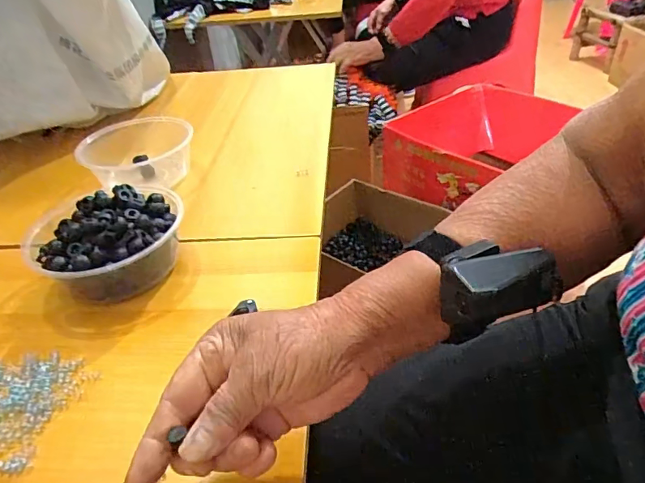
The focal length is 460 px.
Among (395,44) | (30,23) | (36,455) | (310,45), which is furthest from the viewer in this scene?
(310,45)

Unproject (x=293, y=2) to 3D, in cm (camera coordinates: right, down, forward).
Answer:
(-9.2, -76.5, 148.1)

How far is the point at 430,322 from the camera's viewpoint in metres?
0.27

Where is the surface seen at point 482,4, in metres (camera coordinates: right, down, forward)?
(0.473, -0.701, 1.371)

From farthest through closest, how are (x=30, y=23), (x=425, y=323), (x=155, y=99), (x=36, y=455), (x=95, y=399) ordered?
(x=155, y=99)
(x=30, y=23)
(x=95, y=399)
(x=36, y=455)
(x=425, y=323)

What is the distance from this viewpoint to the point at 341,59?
1241 millimetres

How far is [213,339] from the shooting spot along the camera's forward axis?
0.26m

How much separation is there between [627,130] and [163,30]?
54.11 inches

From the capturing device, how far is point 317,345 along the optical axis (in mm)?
247

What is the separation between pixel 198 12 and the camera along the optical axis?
135.0 centimetres

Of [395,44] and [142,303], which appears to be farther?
[395,44]

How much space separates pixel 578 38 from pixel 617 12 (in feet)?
0.68

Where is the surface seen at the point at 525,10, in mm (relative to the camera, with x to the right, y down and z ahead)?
(688, -784, 1570)

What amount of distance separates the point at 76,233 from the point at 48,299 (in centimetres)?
7.6

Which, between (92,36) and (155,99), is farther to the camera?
(155,99)

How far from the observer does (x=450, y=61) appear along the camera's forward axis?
152.3 cm

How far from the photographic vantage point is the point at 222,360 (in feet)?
0.83

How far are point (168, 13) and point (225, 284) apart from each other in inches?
46.48

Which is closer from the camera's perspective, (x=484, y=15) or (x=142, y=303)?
(x=142, y=303)

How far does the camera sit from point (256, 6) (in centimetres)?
140.9

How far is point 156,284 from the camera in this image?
0.44m

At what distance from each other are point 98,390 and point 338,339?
213mm

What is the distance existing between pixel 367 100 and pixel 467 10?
0.41 meters
